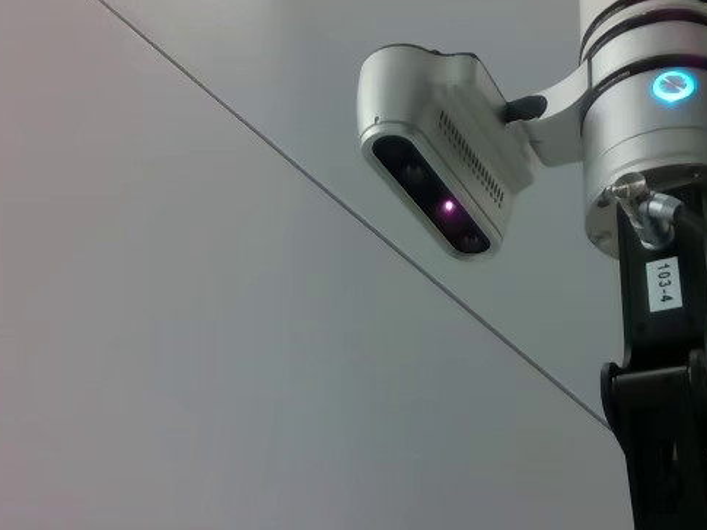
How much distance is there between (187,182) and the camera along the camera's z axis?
0.64 metres

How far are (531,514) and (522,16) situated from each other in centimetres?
40.2

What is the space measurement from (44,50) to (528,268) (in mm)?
395

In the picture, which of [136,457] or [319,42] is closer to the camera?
[136,457]

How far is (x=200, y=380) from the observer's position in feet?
1.85

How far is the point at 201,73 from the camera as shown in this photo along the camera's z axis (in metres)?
0.68

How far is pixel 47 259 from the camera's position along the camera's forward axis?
0.60 m

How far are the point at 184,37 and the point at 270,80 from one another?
0.08 meters

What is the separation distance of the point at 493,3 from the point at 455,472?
1.283 feet

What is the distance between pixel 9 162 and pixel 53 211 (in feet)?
0.17

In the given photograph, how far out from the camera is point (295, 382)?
56.9 cm

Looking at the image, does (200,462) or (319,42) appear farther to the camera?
(319,42)

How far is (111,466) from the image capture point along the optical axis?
53.7 cm

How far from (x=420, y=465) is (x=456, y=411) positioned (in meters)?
0.04

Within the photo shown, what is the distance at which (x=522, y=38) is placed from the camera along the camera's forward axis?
2.347ft

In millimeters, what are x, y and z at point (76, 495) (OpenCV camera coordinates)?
(-164, 137, 528)

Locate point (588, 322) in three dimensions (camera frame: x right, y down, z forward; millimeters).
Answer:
(159, 39, 601)

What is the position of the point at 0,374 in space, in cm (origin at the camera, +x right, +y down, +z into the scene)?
(-22.0, 6.9, 56.0)

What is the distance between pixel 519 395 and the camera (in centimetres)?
57.3

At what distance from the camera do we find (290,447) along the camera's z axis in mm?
548

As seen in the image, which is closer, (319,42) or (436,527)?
(436,527)
